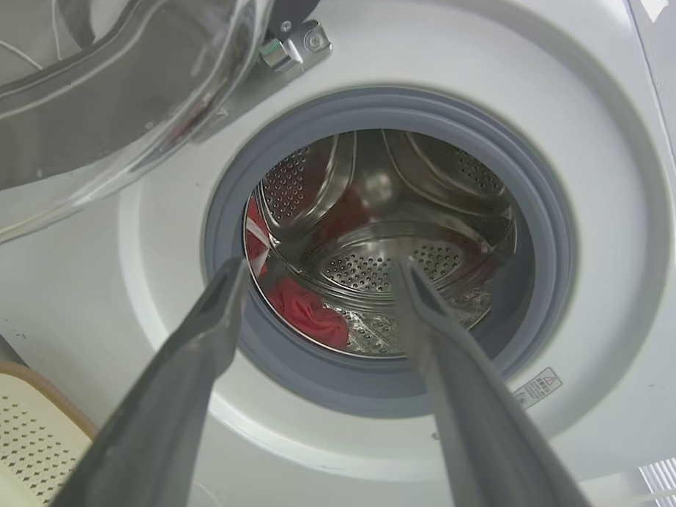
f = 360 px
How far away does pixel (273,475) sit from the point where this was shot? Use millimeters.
452

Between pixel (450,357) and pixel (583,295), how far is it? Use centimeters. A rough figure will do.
32

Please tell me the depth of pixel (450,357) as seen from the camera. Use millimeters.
74

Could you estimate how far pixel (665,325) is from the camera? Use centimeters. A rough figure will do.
31

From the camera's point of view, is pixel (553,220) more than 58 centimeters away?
No.

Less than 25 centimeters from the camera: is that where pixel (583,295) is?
No.

